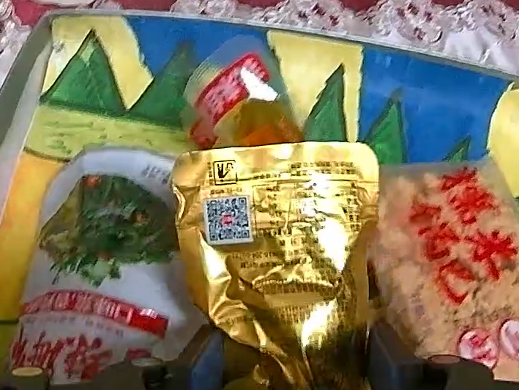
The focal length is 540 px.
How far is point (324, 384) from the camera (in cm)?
13.9
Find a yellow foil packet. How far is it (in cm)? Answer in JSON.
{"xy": [277, 225], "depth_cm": 14.9}
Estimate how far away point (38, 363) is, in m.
0.151
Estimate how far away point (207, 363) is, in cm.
12.3
